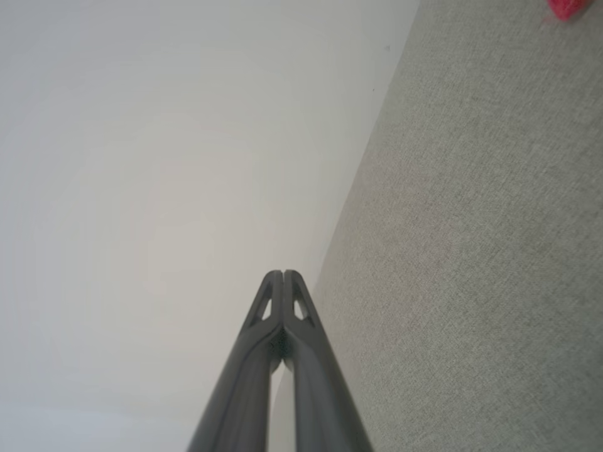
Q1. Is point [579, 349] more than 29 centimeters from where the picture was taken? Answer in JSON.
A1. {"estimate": false}

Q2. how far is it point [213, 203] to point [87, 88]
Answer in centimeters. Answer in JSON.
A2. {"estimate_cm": 26.8}

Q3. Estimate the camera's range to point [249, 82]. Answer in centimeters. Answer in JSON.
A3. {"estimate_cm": 50.2}

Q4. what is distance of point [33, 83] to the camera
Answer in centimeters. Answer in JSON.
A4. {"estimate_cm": 42.6}

